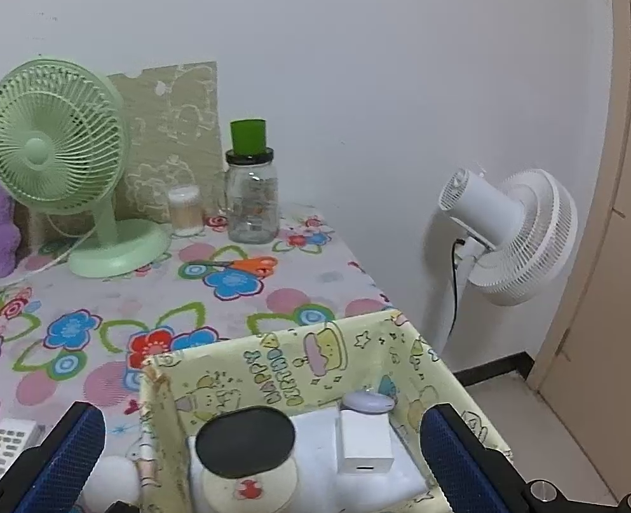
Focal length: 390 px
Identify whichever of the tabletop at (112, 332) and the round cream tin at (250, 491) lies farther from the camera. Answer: the tabletop
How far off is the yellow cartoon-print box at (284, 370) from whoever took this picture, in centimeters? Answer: 27.7 cm
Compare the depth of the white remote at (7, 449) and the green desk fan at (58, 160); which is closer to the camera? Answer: the white remote
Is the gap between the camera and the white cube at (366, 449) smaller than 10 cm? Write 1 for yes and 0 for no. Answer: 0
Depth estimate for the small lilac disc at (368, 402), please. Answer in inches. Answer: 11.1 in
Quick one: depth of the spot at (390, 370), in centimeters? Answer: 29.8 cm
